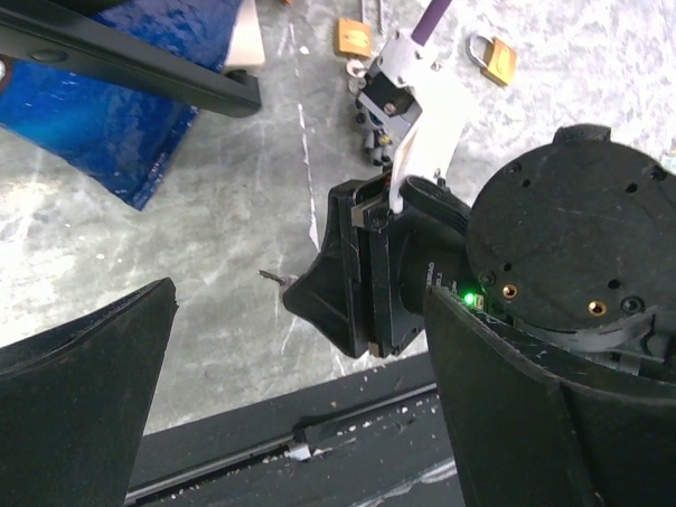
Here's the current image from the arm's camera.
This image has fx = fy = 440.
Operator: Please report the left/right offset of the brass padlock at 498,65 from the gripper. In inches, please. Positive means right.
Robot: 6.9
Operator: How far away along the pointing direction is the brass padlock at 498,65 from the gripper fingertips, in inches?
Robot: 12.4
